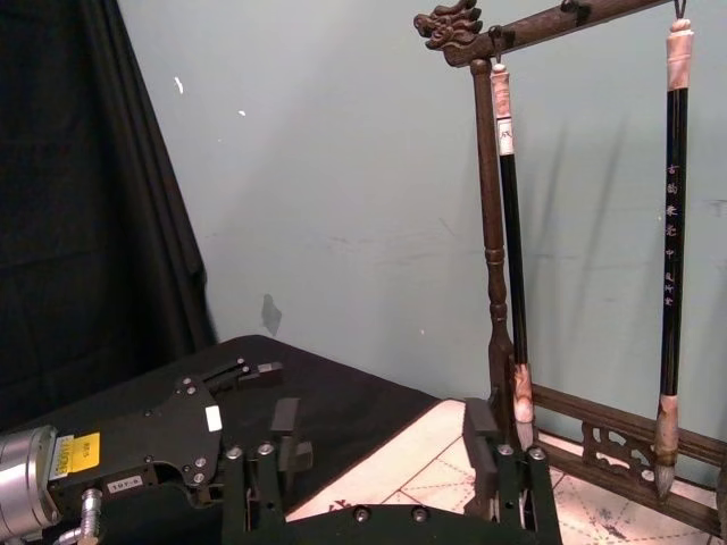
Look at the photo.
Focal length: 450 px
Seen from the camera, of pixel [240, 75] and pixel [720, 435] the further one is pixel [240, 75].
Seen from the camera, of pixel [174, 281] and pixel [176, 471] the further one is pixel [174, 281].
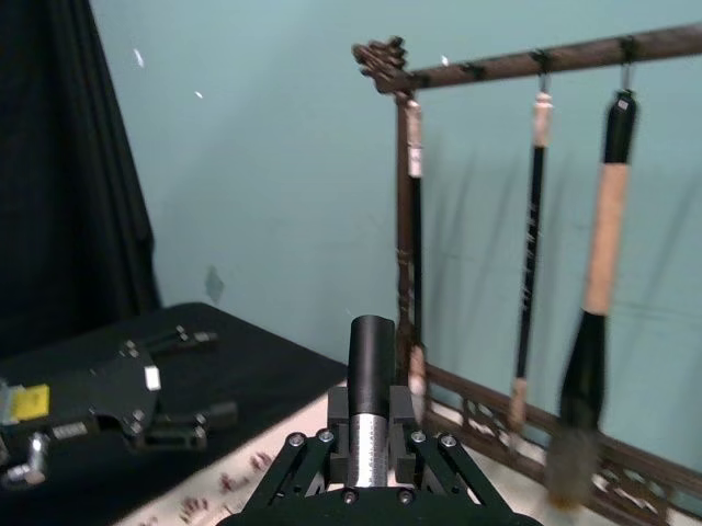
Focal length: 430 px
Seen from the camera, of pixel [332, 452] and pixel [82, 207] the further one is pixel [82, 207].
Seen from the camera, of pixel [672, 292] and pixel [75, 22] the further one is pixel [75, 22].
